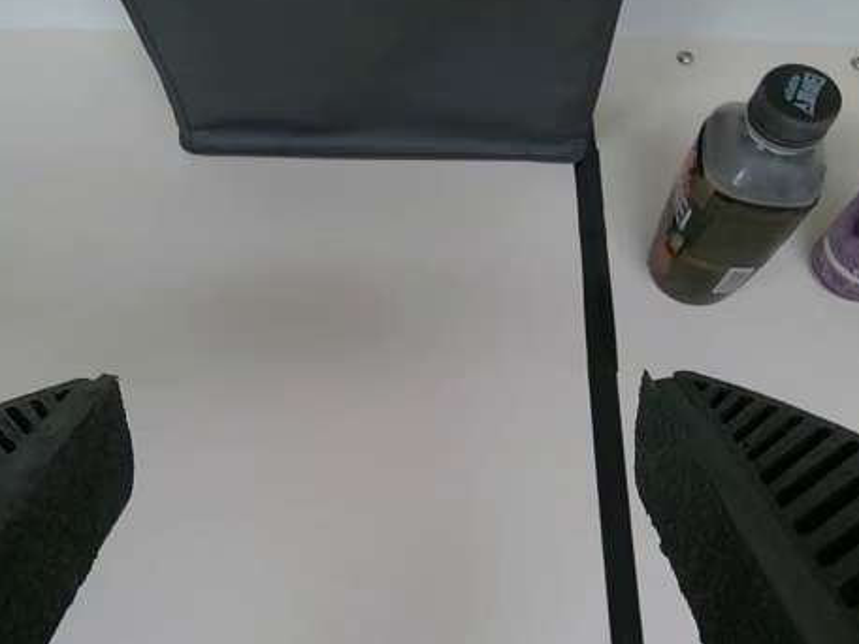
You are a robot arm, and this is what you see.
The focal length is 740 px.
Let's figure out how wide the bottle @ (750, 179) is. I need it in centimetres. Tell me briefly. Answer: Around 6.9 cm, I'd say.
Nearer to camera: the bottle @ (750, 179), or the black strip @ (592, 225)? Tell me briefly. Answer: The bottle, I think.
